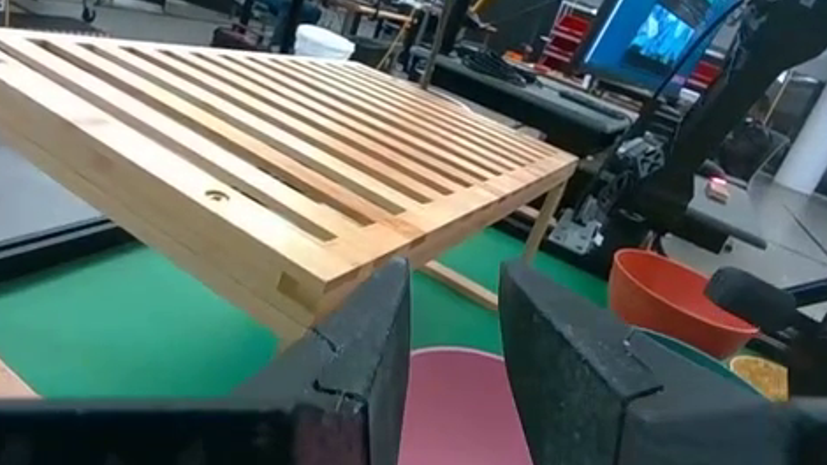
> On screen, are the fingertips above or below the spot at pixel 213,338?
above
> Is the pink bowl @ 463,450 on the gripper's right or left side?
right
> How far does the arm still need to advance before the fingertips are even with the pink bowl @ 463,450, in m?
0.156
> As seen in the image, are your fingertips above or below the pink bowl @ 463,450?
above
